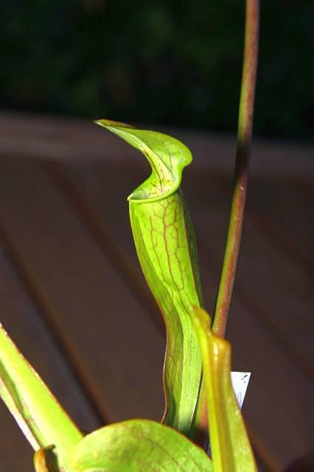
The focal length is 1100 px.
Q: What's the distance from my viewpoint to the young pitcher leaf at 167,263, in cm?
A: ~45.4 cm
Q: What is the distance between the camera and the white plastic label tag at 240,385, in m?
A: ~0.458 m
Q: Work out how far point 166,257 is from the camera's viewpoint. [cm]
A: ~45.4 cm
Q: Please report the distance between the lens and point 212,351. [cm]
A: ~35.9 cm
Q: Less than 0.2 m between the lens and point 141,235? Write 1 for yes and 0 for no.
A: 0
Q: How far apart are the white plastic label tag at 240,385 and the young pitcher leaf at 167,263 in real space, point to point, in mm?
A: ~59 mm
